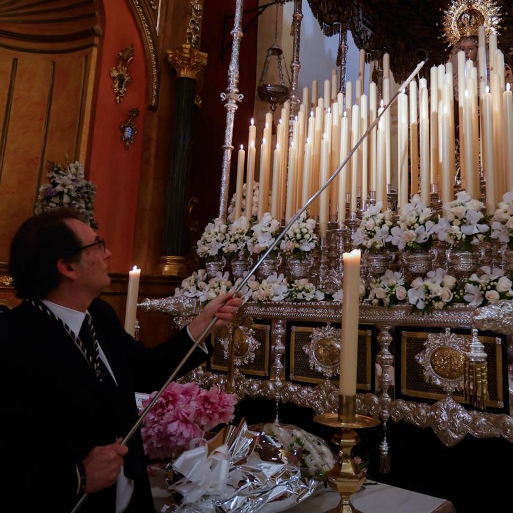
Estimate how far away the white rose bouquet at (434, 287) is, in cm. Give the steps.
Opposite edges: (407, 292), (455, 292)
Real span: about 20.1 cm
Span in the image = 455 - 407 = 48 px
Focal length: about 510 px
Distance = focal length * real span / span in the image = 510 * 20.1 / 48 = 213.6 cm
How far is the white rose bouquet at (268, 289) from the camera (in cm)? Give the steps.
Opposite edges: (249, 287), (288, 287)
Real span: about 21.2 cm
Span in the image = 288 - 249 = 39 px
Distance = focal length * real span / span in the image = 510 * 21.2 / 39 = 277.2 cm
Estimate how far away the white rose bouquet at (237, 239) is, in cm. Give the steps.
Opposite edges: (240, 216), (236, 255)
Real span: about 24.1 cm
Span in the image = sqrt((240 - 236)^2 + (255 - 216)^2) = 39 px
Distance = focal length * real span / span in the image = 510 * 24.1 / 39 = 315.2 cm
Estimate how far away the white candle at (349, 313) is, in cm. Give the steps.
Opposite edges: (352, 250), (347, 395)
Real span: about 36.1 cm
Span in the image = sqrt((352 - 347)^2 + (395 - 250)^2) = 145 px
Distance = focal length * real span / span in the image = 510 * 36.1 / 145 = 127.0 cm
